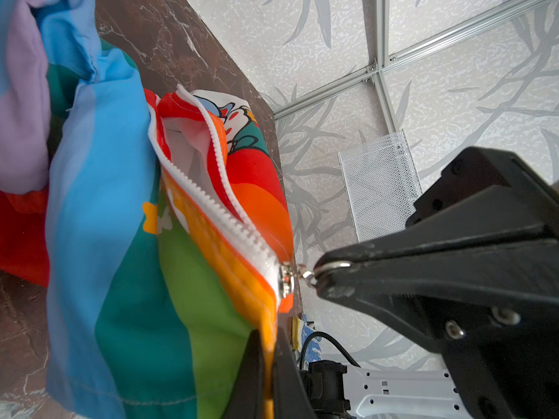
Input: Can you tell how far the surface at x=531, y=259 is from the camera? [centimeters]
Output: Approximately 8.2 centimeters
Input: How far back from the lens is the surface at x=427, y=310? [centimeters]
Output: Approximately 11.5 centimeters
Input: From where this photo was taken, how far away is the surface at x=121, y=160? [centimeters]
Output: Approximately 12.2 centimeters
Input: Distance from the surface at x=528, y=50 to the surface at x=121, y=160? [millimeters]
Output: Approximately 1009 millimeters
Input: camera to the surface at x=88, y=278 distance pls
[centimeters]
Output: Approximately 9.5 centimeters
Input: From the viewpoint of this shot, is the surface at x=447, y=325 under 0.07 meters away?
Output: No
